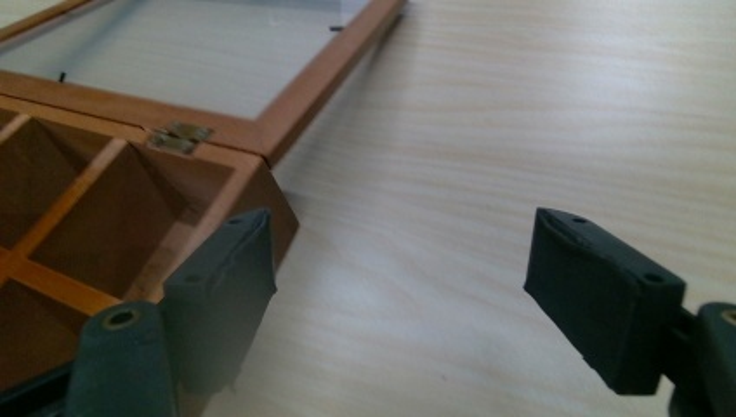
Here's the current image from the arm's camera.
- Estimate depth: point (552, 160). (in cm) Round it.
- 18 centimetres
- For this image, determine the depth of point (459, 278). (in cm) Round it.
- 16 centimetres
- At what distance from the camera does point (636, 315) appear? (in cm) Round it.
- 6 centimetres
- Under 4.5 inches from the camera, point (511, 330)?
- no
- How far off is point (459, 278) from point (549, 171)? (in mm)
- 71 millimetres
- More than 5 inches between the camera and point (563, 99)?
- yes
